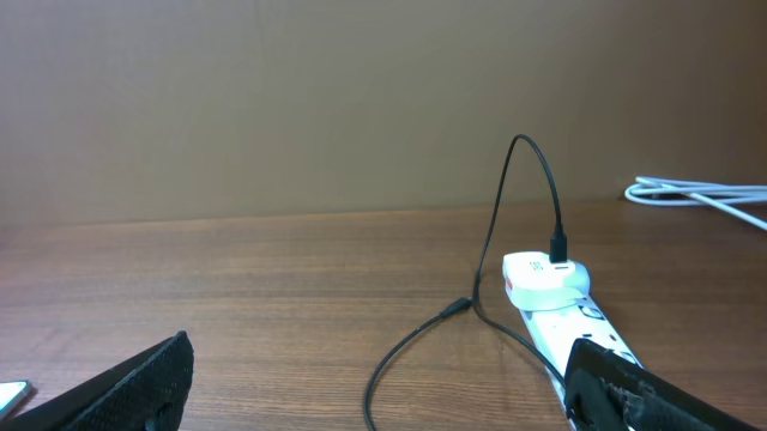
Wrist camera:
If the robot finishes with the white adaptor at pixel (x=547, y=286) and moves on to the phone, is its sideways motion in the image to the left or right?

left

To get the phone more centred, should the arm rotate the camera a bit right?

no

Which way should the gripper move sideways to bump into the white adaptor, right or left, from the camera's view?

right

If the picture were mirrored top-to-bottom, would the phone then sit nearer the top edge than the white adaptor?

yes

